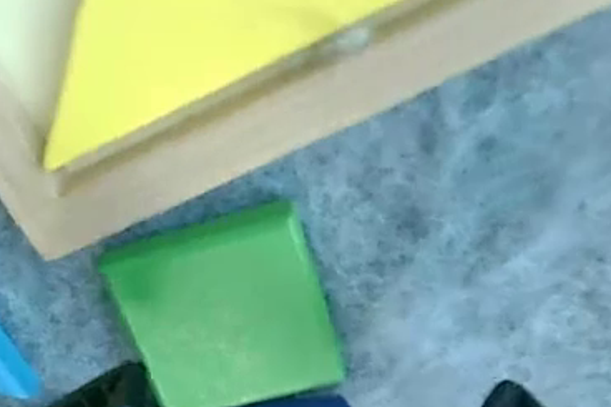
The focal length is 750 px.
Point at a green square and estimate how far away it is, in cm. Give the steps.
Location: (219, 299)
Edges: (137, 344), (319, 287)
Size in the image = √((319 - 137)² + (344 - 287)²) = 191 px
Real size ≈ 3.4 cm
Distance = focal length × real size / size in the image = 750 × 3.4 / 191 = 13.4 cm
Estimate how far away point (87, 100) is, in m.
0.113
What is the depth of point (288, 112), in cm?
11.3
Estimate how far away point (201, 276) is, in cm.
12.7
